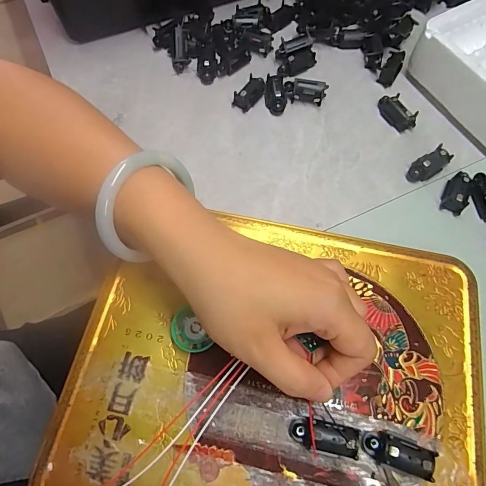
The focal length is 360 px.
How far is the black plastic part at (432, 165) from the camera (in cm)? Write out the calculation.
Edges: (406, 180), (448, 152)
Actual size ≈ 3.9 cm
Apparent size = √((448 - 406)² + (180 - 152)²) = 50 px
Distance from the camera = focal length × actual size / apparent size = 360 × 3.9 / 50 = 28.1 cm
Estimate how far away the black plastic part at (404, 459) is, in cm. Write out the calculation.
Edges: (361, 440), (435, 466)
Actual size ≈ 4.2 cm
Apparent size = √((435 - 361)² + (466 - 440)²) = 78 px
Distance from the camera = focal length × actual size / apparent size = 360 × 4.2 / 78 = 19.4 cm
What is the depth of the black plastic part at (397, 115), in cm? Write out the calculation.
Edges: (381, 97), (414, 127)
Actual size ≈ 3.7 cm
Apparent size = √((414 - 381)² + (127 - 97)²) = 45 px
Distance from the camera = focal length × actual size / apparent size = 360 × 3.7 / 45 = 29.6 cm
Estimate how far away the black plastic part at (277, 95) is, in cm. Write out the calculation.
Edges: (269, 74), (276, 116)
Actual size ≈ 3.6 cm
Apparent size = √((276 - 269)² + (116 - 74)²) = 43 px
Distance from the camera = focal length × actual size / apparent size = 360 × 3.6 / 43 = 30.1 cm
